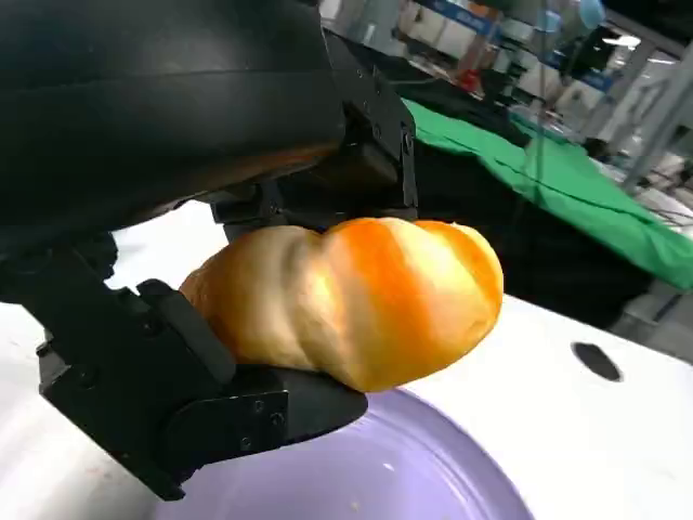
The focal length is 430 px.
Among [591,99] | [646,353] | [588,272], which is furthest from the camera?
[591,99]

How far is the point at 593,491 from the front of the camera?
30.5 centimetres

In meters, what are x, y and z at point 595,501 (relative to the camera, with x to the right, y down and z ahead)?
(0.171, 0.170, 0.297)

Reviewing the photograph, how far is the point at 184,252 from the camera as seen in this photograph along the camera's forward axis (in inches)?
14.14

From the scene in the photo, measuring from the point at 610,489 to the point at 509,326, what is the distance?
17.9cm

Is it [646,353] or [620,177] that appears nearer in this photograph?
[646,353]

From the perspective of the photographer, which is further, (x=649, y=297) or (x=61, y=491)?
(x=649, y=297)

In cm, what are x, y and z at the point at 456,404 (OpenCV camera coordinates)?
(8.0, 11.0, 32.7)

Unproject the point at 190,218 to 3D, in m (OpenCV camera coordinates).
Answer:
(-0.155, -0.042, 0.407)

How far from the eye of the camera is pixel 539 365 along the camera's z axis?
0.420 m

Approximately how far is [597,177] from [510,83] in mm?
300

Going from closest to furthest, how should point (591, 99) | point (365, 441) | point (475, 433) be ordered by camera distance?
point (365, 441) → point (475, 433) → point (591, 99)

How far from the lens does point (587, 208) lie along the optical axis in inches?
27.28

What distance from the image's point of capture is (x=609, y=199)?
0.768m

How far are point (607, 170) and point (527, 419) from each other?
1.195 meters

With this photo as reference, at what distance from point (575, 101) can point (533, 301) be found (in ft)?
18.034

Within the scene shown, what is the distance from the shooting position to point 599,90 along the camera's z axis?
507.1cm

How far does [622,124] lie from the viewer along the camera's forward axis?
15.343ft

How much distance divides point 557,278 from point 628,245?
120 millimetres

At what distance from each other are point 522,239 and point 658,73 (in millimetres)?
5380

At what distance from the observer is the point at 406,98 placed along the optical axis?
2.859ft

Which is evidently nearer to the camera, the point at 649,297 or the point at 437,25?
the point at 649,297

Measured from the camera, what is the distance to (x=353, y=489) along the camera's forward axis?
230 mm
